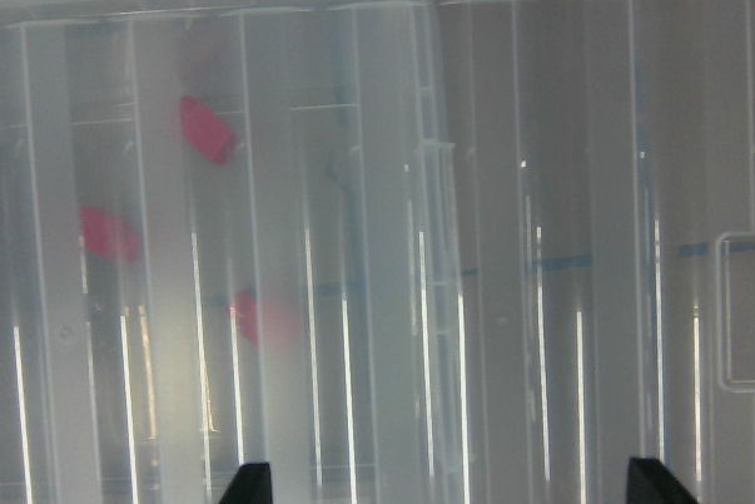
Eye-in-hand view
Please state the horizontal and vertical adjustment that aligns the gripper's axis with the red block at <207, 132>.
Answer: Left by 11.8 cm, up by 11.4 cm.
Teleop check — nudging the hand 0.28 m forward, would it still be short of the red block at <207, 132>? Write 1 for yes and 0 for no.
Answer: 0
